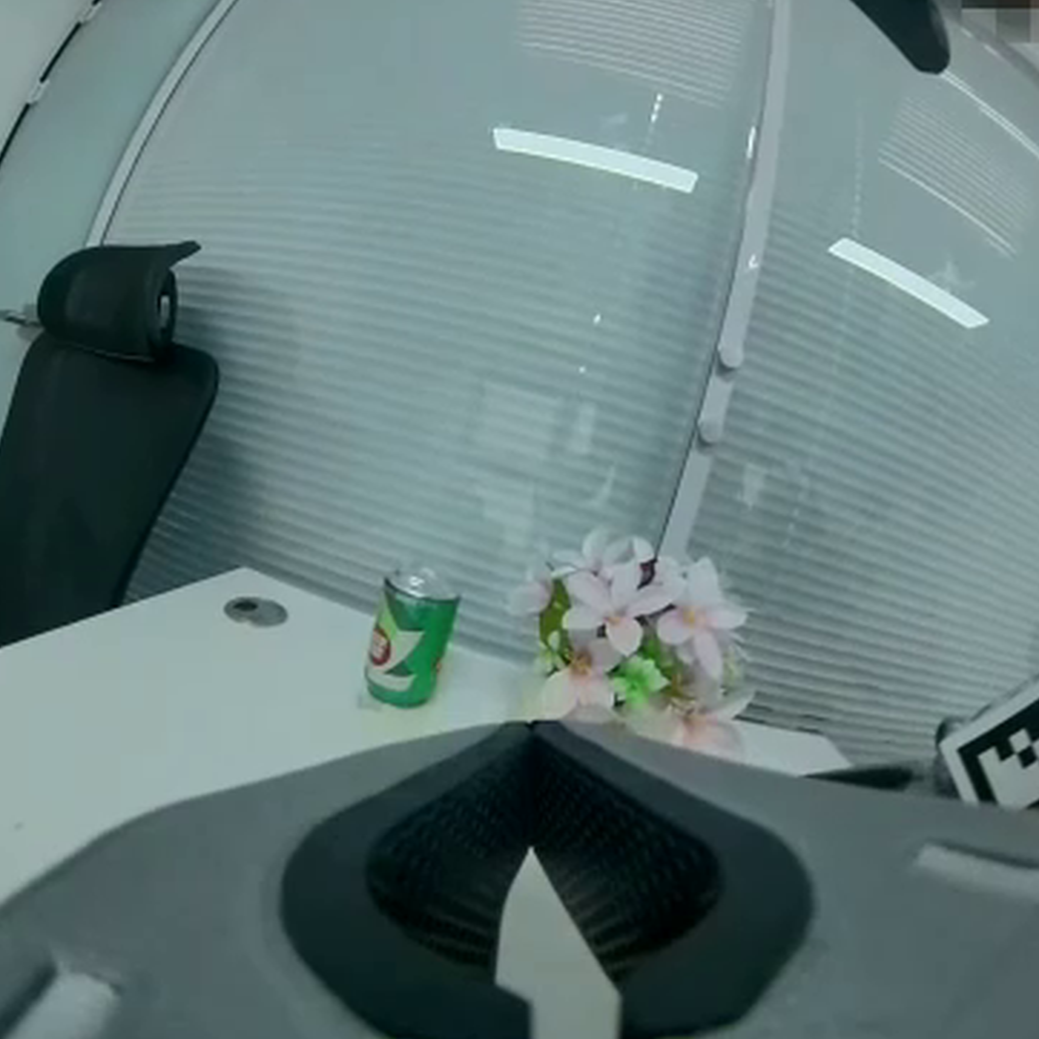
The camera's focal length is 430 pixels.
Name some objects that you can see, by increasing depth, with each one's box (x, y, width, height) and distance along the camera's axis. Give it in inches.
pink flower bouquet: [511, 531, 241, 224]; 10.0 in
green soda can: [365, 568, 94, 138]; 13.0 in

